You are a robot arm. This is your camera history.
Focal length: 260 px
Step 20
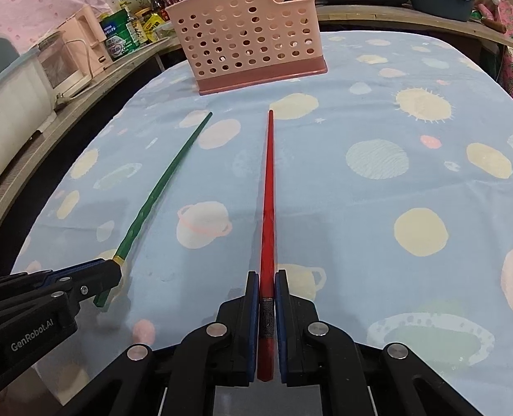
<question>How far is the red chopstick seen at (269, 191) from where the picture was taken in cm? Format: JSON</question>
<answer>{"estimate_cm": 17.9}</answer>
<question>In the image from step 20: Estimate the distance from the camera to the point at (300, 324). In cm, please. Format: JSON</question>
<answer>{"estimate_cm": 7.8}</answer>
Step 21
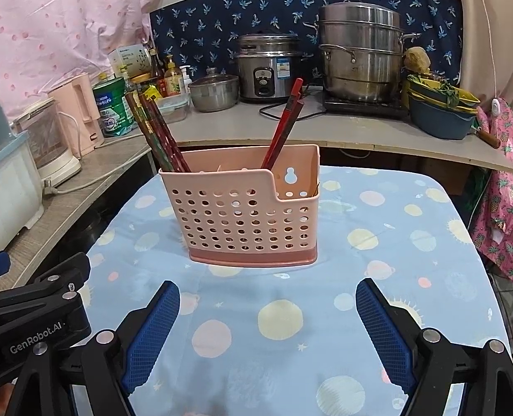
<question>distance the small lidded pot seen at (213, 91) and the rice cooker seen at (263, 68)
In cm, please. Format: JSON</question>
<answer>{"estimate_cm": 19.2}</answer>
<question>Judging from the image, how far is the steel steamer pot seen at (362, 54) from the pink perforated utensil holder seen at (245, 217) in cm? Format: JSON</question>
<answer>{"estimate_cm": 62.9}</answer>
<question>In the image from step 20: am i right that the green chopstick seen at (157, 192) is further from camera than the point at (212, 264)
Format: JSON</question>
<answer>{"estimate": true}</answer>
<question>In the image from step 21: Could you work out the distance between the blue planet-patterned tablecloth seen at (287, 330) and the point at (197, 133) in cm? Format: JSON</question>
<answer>{"estimate_cm": 60.7}</answer>
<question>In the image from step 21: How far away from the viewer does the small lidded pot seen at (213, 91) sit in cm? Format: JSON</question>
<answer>{"estimate_cm": 83.2}</answer>
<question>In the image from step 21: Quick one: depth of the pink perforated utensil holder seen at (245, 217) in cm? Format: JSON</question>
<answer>{"estimate_cm": 30.2}</answer>
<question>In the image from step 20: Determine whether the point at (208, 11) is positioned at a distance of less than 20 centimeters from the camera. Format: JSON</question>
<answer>{"estimate": false}</answer>
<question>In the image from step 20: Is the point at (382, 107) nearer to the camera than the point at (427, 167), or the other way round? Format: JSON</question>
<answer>{"estimate": "point at (427, 167)"}</answer>
